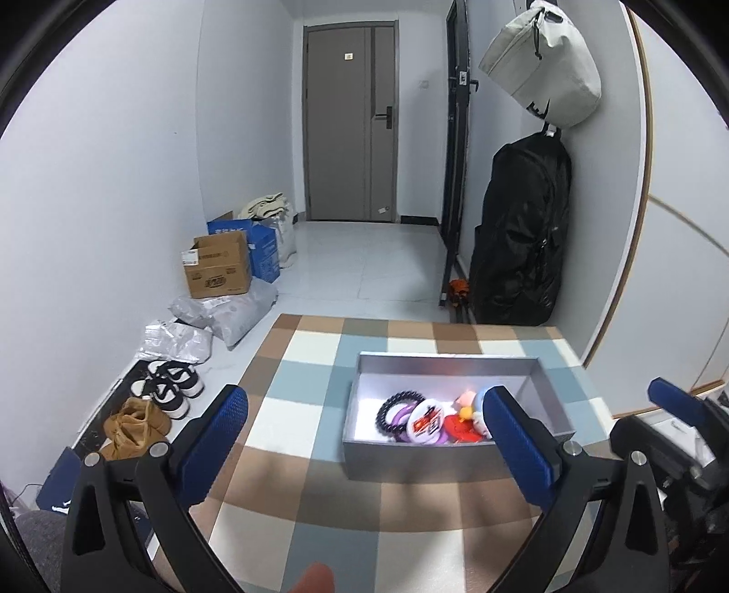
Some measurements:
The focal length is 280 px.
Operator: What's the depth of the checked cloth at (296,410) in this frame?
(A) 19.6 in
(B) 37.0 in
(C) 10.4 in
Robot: C
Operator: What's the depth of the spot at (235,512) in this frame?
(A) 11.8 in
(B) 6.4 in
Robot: B
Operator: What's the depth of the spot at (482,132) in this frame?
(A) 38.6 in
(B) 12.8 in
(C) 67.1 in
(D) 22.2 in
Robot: A
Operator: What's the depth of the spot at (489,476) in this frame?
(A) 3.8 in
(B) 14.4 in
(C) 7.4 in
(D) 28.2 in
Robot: C
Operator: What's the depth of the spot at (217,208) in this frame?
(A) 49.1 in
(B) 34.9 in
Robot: A
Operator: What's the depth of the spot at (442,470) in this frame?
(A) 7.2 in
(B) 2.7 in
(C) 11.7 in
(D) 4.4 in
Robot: A
